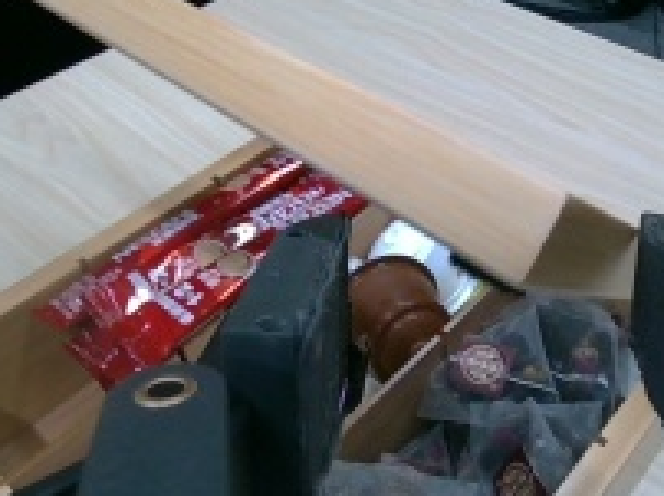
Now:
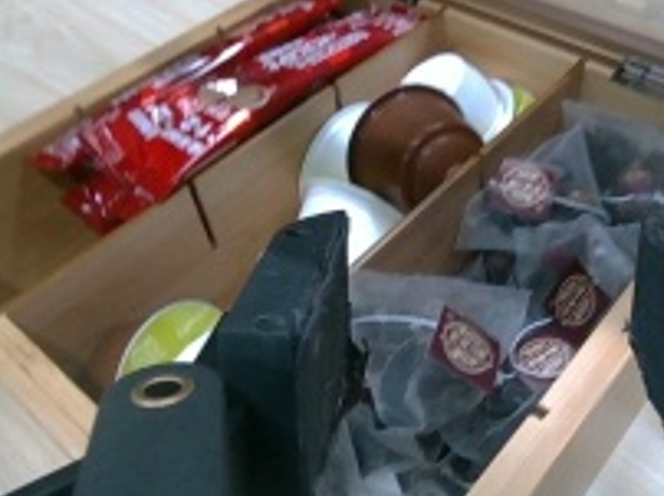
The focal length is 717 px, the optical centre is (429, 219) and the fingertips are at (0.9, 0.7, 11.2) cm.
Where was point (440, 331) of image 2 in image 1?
out of view
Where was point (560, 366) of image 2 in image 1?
out of view
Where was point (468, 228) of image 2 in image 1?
[431, 393]
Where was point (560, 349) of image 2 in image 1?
out of view
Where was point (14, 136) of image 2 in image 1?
[22, 289]
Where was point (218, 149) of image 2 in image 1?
[206, 318]
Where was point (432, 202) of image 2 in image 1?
[399, 379]
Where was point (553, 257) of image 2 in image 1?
[501, 441]
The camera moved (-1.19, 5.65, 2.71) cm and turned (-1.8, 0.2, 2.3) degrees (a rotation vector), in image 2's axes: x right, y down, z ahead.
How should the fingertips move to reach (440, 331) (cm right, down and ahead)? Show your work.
Same point in image 1: out of view, so can't triangulate
Depth by eye: about 18.6 cm
Right of the camera = (x - centre x) * depth / focal length = (440 - 429) * 18.6 / 717 = 0.3 cm
Down from the camera = (y - centre y) * depth / focal length = (331 - 219) * 18.6 / 717 = 2.9 cm
Offset = (right, down, depth) - fingertips = (0.3, 2.9, 18.6) - (0.9, 0.7, 11.2) = (-0.6, 2.2, 7.4) cm
If I closed now, would that point be between the fingertips? no
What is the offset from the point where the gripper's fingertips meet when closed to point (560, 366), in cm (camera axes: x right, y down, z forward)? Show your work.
Same point in image 1: out of view, so can't triangulate
Depth by eye: about 21.1 cm
Right of the camera = (x - centre x) * depth / focal length = (560 - 429) * 21.1 / 717 = 3.9 cm
Down from the camera = (y - centre y) * depth / focal length = (366 - 219) * 21.1 / 717 = 4.3 cm
Offset = (right, down, depth) - fingertips = (3.9, 4.3, 21.1) - (0.9, 0.7, 11.2) = (3.0, 3.6, 9.9) cm
If I closed now, would that point be between the fingertips? no
